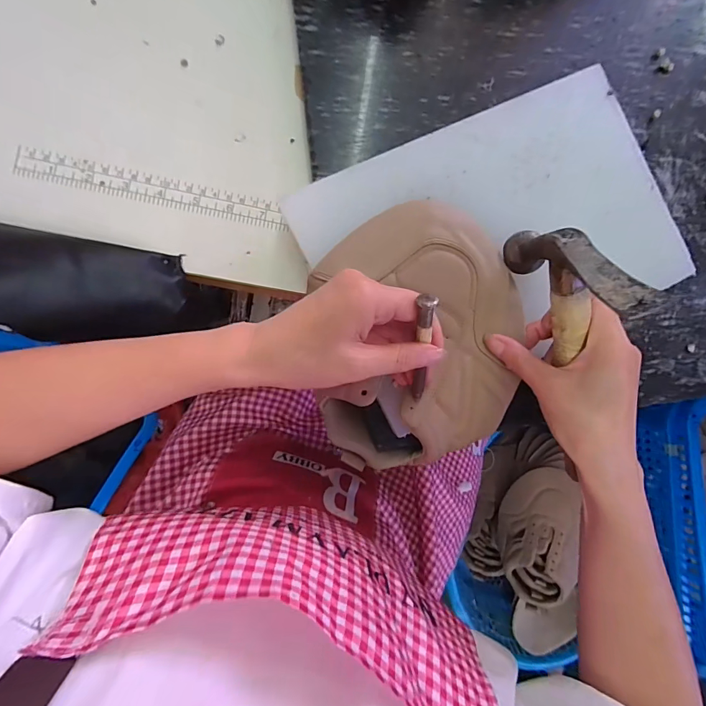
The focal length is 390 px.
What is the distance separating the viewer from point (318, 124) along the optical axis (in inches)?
12.17

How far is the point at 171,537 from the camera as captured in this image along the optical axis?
221 mm

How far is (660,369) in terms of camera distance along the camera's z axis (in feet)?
1.083

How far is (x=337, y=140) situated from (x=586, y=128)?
0.674ft

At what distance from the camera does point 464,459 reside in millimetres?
541

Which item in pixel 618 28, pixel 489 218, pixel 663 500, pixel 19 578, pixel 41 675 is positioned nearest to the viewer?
pixel 41 675

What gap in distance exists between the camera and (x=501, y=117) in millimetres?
300

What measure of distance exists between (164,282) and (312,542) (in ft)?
0.701

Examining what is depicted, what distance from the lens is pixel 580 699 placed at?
0.812 ft

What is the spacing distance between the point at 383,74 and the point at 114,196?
230mm

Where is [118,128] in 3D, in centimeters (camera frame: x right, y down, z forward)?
(-17.7, -17.2, 31.6)

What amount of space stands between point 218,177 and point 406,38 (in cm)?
19.1

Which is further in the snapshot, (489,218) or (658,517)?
(658,517)

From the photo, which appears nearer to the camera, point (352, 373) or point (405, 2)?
point (352, 373)

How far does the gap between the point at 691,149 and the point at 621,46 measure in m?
0.113

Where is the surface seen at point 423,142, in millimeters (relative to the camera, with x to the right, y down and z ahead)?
(56, -161, 298)

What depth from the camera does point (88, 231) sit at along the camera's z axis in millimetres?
307

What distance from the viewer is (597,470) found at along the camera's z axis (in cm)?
23.3

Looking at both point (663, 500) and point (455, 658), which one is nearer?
point (455, 658)

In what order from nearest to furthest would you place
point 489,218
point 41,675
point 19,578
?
point 41,675
point 19,578
point 489,218

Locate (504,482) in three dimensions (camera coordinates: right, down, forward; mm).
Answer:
(320, 271, 797)

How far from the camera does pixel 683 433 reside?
63.1 centimetres

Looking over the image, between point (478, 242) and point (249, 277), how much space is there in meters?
0.180
